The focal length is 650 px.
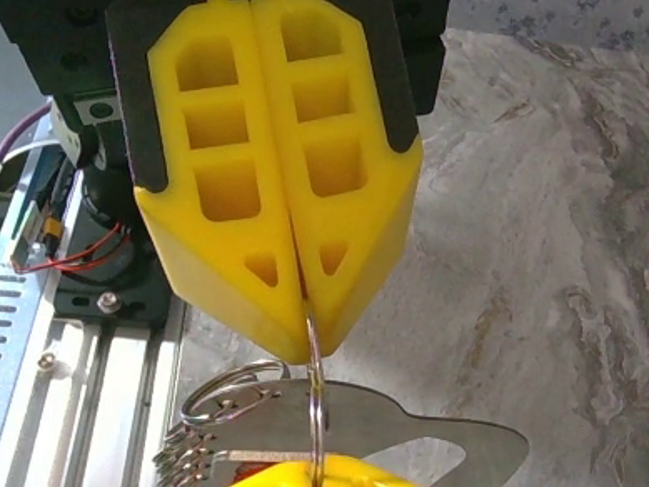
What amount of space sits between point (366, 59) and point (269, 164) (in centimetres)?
2.6

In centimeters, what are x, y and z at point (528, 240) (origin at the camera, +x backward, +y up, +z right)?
(-49.7, 0.2, 15.4)

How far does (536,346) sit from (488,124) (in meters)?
0.21

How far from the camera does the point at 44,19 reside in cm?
13.4

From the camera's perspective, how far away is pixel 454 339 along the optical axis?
43.5cm

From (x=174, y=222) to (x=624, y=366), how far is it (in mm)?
416

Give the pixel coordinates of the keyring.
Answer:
(316,399)

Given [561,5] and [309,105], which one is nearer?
[309,105]

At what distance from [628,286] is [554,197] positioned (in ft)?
0.29

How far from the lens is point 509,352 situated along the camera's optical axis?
43.6 cm

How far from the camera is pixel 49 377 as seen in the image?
1.234 ft

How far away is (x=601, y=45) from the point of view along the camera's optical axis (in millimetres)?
735

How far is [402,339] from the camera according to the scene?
0.43m

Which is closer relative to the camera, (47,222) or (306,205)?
(306,205)

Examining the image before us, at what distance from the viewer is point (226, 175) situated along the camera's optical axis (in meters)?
0.11

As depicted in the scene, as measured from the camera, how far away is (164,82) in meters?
0.11

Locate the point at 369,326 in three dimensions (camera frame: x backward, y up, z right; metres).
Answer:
(-0.431, -0.054, 0.030)

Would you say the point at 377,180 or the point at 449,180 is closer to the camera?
the point at 377,180
